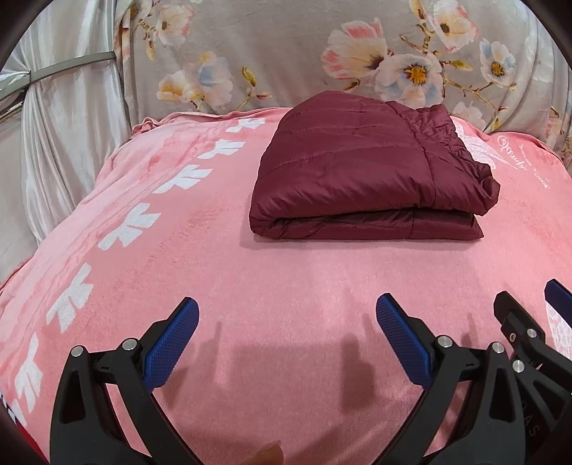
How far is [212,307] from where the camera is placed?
159 millimetres

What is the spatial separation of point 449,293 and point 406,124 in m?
0.200

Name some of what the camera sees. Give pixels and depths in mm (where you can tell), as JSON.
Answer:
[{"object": "jacket", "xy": [368, 171], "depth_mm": 161}, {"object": "pale curtain", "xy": [64, 142]}]

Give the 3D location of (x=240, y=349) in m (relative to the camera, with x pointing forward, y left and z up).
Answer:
(0.130, 0.030, -0.079)

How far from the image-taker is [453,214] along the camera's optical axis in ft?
0.525

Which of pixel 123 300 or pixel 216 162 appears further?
pixel 216 162

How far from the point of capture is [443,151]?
17.1 centimetres

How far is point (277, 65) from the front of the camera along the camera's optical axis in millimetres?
475

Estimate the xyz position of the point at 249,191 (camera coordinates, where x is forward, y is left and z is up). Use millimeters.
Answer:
(303, 50, 57)

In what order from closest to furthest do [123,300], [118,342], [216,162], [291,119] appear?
[118,342] < [123,300] < [291,119] < [216,162]

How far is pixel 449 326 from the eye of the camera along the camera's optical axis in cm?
11.3

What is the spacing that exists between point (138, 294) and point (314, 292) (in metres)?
0.164

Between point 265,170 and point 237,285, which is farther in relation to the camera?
point 265,170

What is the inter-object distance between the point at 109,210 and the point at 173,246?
0.842 feet

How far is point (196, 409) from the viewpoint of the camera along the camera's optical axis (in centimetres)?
9.5

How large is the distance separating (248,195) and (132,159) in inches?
16.16

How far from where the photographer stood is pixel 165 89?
54.7 cm

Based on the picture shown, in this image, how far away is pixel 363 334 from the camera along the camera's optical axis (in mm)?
126
